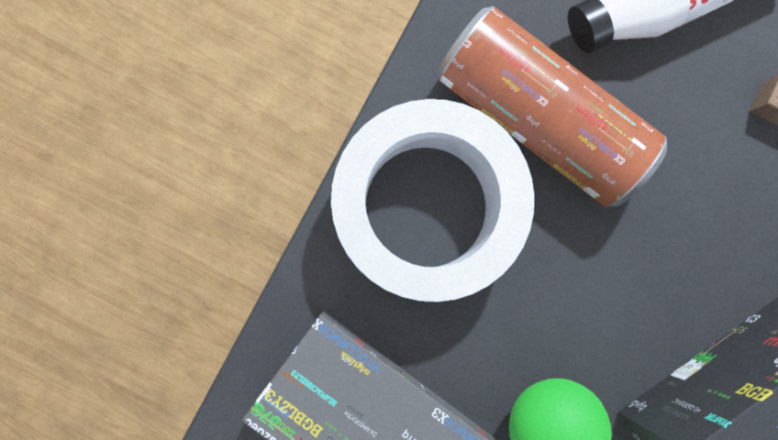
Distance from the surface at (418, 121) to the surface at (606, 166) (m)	0.109
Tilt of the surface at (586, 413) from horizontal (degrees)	36
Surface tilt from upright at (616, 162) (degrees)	66
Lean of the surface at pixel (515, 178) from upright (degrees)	90
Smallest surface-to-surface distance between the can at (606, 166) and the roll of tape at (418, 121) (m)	0.006
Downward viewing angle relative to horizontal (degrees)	85
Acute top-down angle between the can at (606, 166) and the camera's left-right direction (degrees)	38
